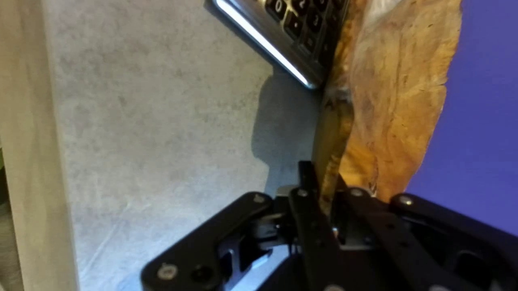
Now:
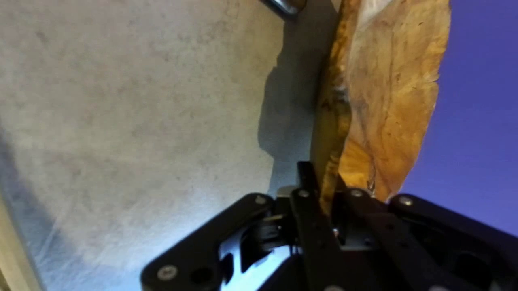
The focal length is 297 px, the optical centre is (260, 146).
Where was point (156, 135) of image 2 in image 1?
[188, 179]
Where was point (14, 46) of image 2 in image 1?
[102, 106]
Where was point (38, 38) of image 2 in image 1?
[119, 100]
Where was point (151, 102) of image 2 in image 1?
[188, 152]
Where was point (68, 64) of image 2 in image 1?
[135, 120]
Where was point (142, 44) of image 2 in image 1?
[189, 106]
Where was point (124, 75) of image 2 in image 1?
[172, 130]
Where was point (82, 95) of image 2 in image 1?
[140, 144]
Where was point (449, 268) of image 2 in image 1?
on the gripper
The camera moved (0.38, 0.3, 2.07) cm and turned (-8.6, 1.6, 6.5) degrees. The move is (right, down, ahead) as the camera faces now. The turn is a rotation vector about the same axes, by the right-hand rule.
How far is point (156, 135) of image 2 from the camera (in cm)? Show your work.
In image 1: (188, 179)
Lens distortion: small
Without the rotation = (188, 179) rotated by (8.6, -1.6, -6.5) degrees = (181, 143)
Shift in x = 181 − 156 = 25 px
Pixels from centre = 181 − 260 = -79 px
Depth = (focal length × move right − pixels from centre × move ahead) / shift = (297 × 0.38 − (-79) × 2.07) / 25 = (112.86 − (-163.53)) / 25 = 276.39 / 25 = 11.1 cm
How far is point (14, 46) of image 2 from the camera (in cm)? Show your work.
In image 1: (102, 106)
Lens distortion: small
Without the rotation = (102, 106) rotated by (8.6, -1.6, -6.5) degrees = (80, 78)
Shift in x = 80 − 14 = 66 px
Pixels from centre = 80 − 260 = -180 px
Depth = (focal length × move right − pixels from centre × move ahead) / shift = (297 × 0.38 − (-180) × 2.07) / 66 = (112.86 − (-372.6)) / 66 = 485.46 / 66 = 7.4 cm
